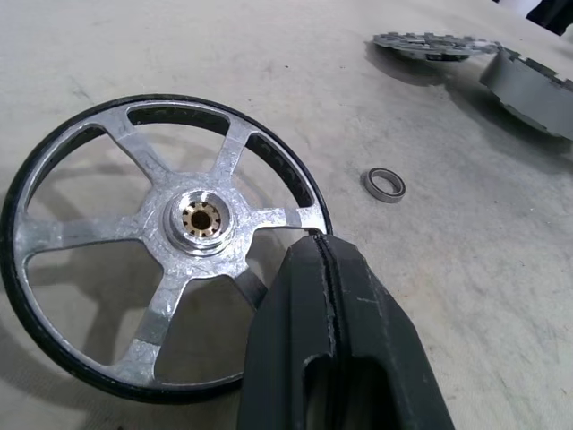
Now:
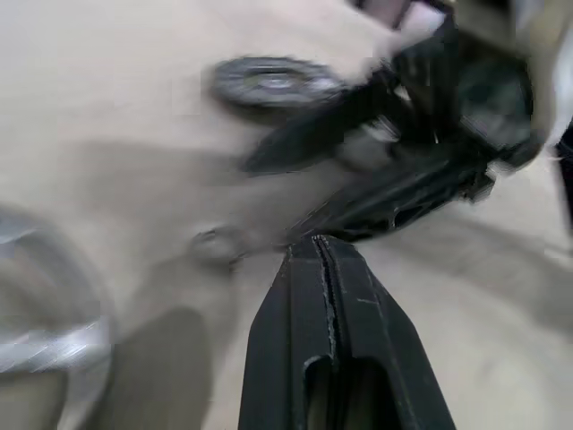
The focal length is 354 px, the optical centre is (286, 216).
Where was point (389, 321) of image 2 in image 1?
on the gripper
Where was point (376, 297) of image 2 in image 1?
on the gripper
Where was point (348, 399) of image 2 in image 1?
on the gripper
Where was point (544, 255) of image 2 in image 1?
out of view
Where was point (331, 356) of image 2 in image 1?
on the gripper
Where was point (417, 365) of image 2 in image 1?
on the gripper
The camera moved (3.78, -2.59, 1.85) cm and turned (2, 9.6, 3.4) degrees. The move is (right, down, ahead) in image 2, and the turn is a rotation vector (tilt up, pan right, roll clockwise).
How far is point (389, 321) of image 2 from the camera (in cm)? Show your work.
Match in image 1: it moves with the camera, so can't triangulate
Depth: about 6.4 cm
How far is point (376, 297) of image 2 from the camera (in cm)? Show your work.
Match in image 1: it moves with the camera, so can't triangulate
Depth: about 6.8 cm
